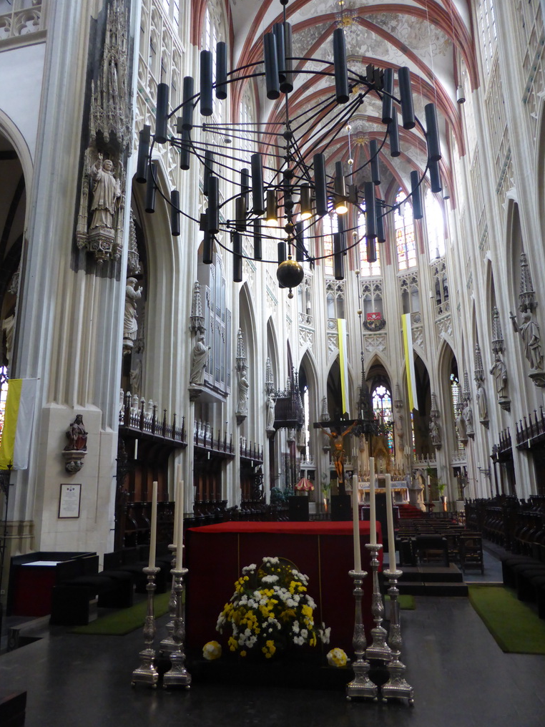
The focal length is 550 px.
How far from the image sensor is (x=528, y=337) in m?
12.6

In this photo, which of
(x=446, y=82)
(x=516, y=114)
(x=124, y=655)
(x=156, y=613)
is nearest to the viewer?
(x=124, y=655)

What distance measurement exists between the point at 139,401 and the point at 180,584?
9.20 m

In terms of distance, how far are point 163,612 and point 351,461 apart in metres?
26.1

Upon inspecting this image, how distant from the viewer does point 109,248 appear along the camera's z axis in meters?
9.65

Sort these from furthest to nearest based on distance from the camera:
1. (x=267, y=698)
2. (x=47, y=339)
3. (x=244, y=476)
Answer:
(x=244, y=476) > (x=47, y=339) > (x=267, y=698)

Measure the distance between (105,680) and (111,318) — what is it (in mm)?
6920

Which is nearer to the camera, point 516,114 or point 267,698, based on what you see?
point 267,698

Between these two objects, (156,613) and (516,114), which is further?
(516,114)

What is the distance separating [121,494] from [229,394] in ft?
26.6

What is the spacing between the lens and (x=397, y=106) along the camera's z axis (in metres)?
25.3

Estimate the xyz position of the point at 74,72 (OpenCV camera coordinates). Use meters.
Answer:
(-3.73, -5.46, 10.28)

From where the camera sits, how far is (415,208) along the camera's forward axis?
22.6 ft

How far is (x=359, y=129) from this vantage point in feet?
102

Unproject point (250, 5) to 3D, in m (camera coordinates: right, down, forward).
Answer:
(-0.86, -14.12, 21.58)

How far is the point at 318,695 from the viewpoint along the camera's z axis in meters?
3.72

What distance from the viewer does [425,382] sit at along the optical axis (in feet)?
120

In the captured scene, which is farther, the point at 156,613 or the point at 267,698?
the point at 156,613

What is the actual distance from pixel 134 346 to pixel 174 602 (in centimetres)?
1090

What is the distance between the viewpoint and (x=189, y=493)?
45.7 ft

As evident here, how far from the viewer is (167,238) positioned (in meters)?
14.3

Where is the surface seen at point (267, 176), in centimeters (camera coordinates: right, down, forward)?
(-24, -959, 2805)

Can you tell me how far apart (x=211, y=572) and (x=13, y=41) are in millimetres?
11383
